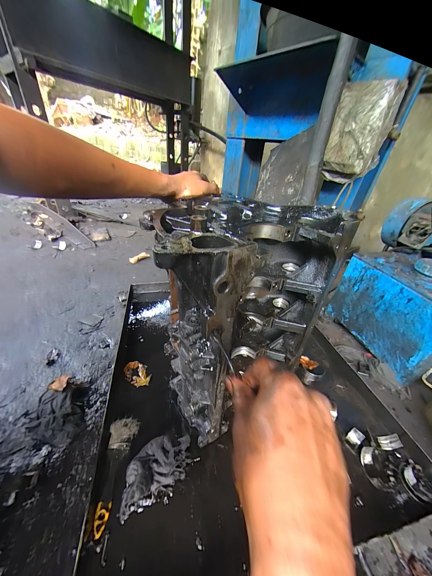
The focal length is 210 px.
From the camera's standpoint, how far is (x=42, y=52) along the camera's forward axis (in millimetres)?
1193

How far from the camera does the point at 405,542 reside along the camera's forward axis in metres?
0.385

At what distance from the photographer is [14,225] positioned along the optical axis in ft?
5.026

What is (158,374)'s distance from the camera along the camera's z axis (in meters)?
0.611

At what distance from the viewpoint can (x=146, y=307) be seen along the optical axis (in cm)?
85.9

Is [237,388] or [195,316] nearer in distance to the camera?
[237,388]

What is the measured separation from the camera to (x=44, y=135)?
8.79 inches

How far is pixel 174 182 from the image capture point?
1.236ft

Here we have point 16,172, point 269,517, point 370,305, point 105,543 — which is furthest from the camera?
point 370,305

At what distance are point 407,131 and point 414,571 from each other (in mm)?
1647

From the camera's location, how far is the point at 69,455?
43.7 cm

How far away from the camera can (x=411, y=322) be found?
0.587 m

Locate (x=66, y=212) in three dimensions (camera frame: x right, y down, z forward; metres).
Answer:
(-1.176, -0.594, 1.630)

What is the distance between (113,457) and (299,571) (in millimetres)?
470

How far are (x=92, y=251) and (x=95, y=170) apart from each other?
114.6cm

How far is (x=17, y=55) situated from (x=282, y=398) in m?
2.125

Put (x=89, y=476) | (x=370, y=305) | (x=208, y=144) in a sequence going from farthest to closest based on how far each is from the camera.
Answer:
(x=208, y=144), (x=370, y=305), (x=89, y=476)

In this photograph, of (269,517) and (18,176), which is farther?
(18,176)

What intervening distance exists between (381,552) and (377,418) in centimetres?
25.5

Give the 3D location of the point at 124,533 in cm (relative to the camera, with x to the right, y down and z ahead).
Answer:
(-15.5, 41.7, 35.2)

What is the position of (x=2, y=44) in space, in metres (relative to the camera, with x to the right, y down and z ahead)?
(-1.261, -1.437, 1.227)

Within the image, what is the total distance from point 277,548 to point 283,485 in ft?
0.073

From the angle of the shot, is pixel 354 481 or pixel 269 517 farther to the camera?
pixel 354 481
